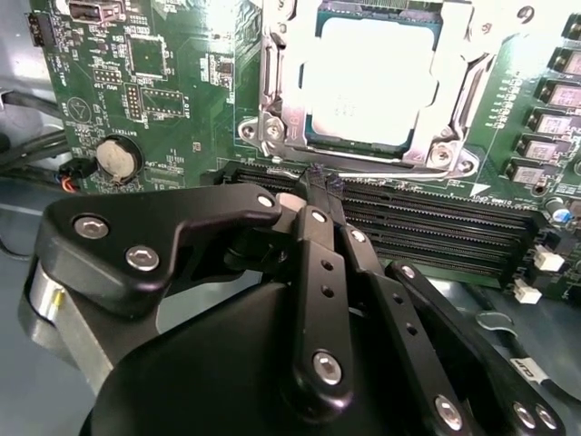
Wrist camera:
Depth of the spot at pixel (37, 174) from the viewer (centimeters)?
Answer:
about 21.9 centimeters
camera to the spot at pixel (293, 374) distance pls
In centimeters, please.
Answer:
about 6.1 centimeters
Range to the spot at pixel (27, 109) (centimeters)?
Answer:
about 19.7 centimeters
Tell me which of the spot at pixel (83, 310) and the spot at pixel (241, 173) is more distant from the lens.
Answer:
the spot at pixel (241, 173)
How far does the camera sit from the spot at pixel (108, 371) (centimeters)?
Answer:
about 6.0 centimeters
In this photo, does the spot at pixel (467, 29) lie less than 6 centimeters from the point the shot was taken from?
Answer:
no
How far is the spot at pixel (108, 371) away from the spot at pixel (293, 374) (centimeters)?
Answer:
about 3.1 centimeters
